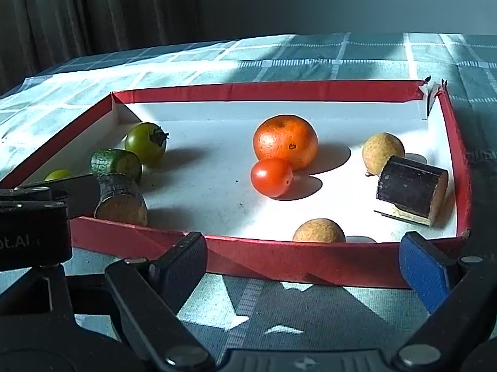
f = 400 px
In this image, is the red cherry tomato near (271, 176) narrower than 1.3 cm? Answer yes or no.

No

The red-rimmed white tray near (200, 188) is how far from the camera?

About 27.3 cm from the camera.

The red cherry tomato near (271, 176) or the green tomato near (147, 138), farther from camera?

The green tomato is more distant.

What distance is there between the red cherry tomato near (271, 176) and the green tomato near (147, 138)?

It comes to 11.0 cm.

